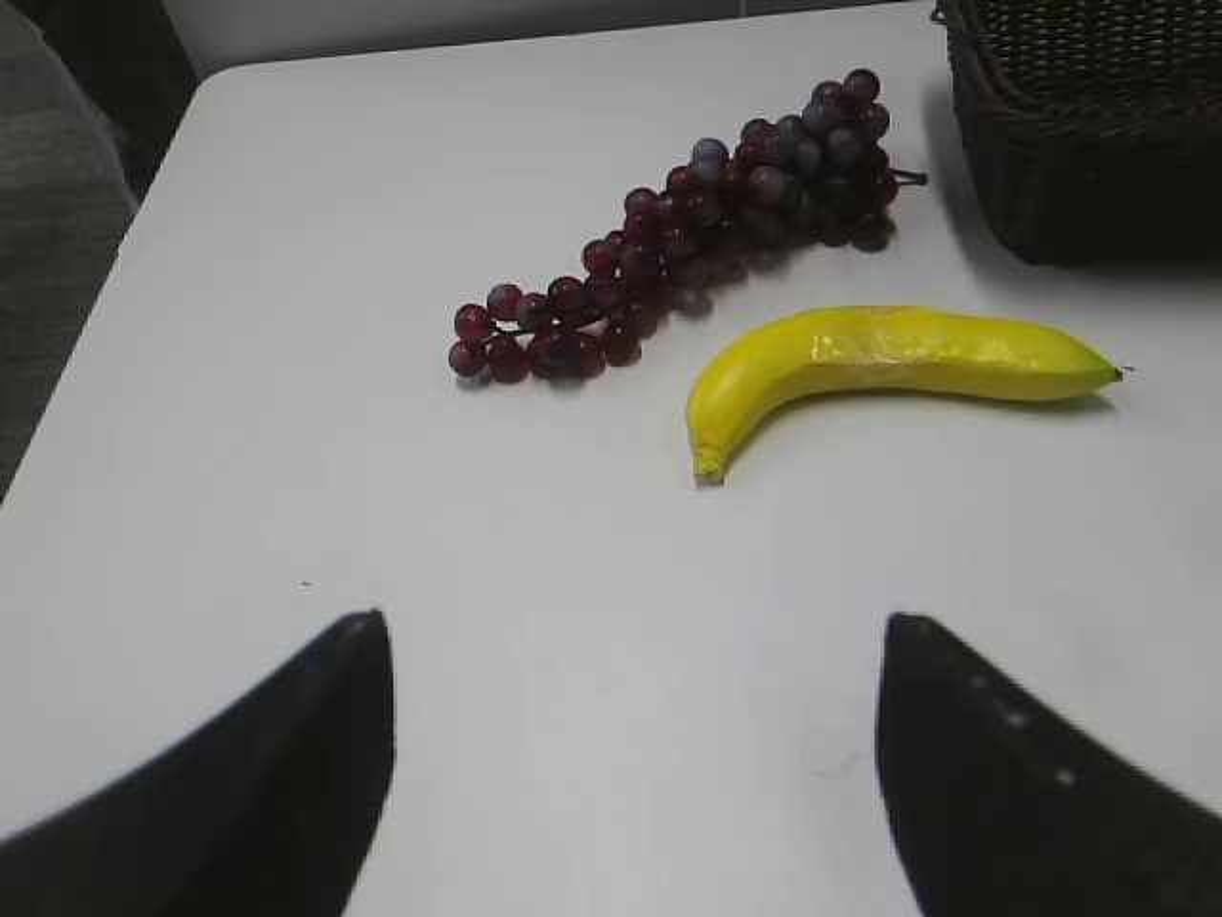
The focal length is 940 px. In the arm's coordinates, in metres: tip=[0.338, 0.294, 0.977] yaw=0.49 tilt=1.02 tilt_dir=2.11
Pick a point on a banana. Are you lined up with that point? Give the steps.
Banana: pixel (888, 369)
Spot straight below the gripper: below the image
Offset right in the image ≈ 0.098 m
Offset up in the image ≈ 0.218 m
Image right, in the arm's axes = (cos(yaw), sin(yaw)) = (cos(0.49), sin(0.49)) = (0.882, 0.471)
Image up, in the arm's axes = (-sin(yaw), cos(yaw)) = (-0.471, 0.882)
Move = offset right × image right + offset up × image up = 0.098 × (0.882, 0.471) + 0.218 × (-0.471, 0.882) = (-0.016, 0.238) m
Goal = tip + move = (0.338, 0.294) + (-0.016, 0.238) = (0.322, 0.532) m
Distance to move = √((-0.016)² + 0.238²) = 0.239 m
Lined up (within 0.02 m)? 0.239 ≥ 0.02, so no
